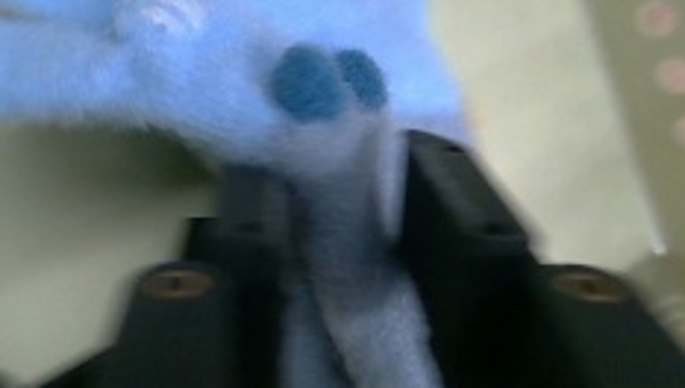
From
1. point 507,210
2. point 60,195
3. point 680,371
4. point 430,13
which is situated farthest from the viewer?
point 430,13

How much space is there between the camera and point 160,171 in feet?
0.459

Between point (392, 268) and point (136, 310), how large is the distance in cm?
4.7

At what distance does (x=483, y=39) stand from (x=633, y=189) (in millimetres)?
62

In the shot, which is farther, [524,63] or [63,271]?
[524,63]

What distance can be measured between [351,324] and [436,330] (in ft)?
0.066

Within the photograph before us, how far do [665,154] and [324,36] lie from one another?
0.112 meters

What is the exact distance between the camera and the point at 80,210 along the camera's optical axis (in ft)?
0.440

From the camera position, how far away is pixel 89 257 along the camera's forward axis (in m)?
0.135

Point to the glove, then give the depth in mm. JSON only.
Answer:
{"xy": [224, 24], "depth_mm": 95}

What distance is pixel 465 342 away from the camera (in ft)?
0.260

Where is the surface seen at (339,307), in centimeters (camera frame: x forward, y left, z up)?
(10.1, 0.1, -1.7)

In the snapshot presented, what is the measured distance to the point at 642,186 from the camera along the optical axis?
18.6 cm

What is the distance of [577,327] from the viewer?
6.6 centimetres

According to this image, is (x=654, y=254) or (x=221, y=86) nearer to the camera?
(x=221, y=86)

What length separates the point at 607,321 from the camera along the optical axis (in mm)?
67

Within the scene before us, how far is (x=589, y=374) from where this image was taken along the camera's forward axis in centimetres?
6.0

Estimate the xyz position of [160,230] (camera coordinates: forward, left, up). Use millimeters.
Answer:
(140, 41, -8)
